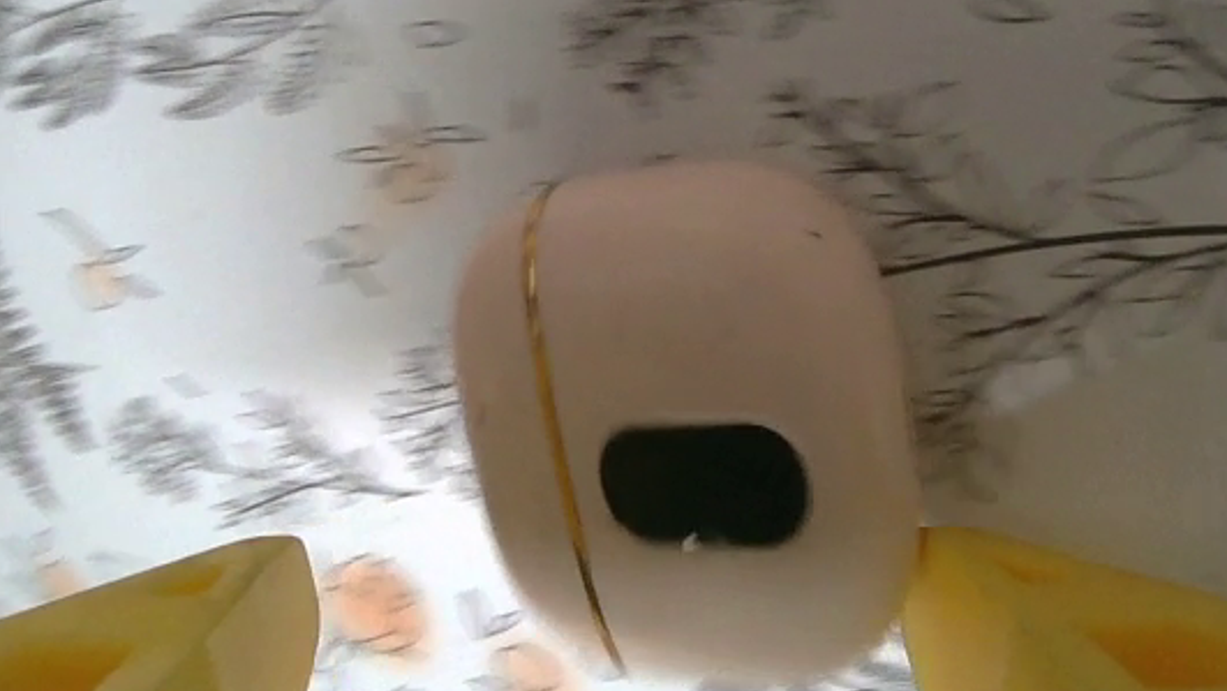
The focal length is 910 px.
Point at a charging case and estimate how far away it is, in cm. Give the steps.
Position in the image: (708, 514)
Edge pixels: (649, 170), (727, 678)
Size in the image = √((727 − 649)² + (678 − 170)²) = 514 px
Physical size ≈ 5.1 cm
Depth = focal length × physical size / size in the image = 910 × 5.1 / 514 = 9.0 cm
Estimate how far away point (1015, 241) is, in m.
0.087
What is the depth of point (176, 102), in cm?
12.4
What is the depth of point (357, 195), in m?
0.116
